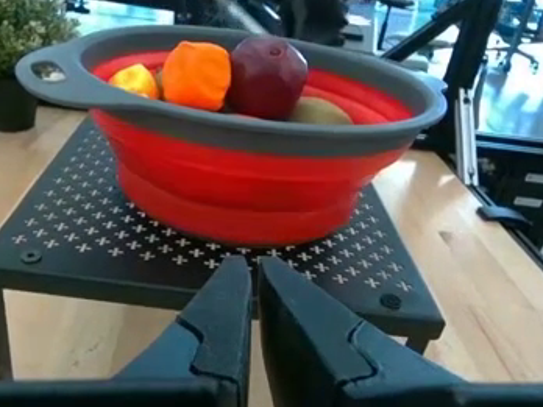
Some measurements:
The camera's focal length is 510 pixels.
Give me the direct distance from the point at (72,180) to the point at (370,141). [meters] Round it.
Best guess: 0.18 m.

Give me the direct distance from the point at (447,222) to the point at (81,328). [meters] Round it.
Best guess: 0.44 m.

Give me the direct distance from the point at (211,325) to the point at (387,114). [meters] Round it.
Best guess: 0.26 m.

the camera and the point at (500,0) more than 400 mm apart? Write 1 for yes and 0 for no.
1

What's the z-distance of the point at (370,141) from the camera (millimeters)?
Approximately 207 mm.

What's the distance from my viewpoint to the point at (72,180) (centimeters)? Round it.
Looks like 29 cm.

